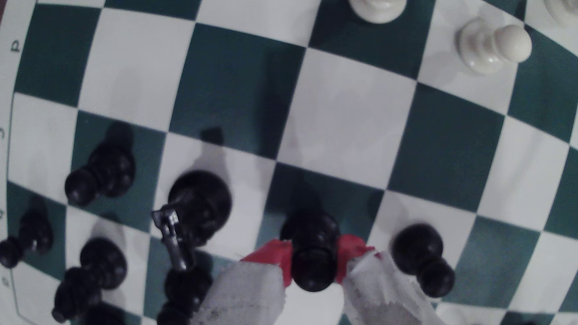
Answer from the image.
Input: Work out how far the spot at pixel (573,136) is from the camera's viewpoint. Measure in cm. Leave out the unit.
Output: 12.7
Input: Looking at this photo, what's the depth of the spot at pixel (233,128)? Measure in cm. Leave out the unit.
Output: 12.8
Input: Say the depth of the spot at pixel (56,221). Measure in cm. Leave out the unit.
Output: 13.5
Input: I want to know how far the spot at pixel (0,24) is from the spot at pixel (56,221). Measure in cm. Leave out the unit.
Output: 9.1
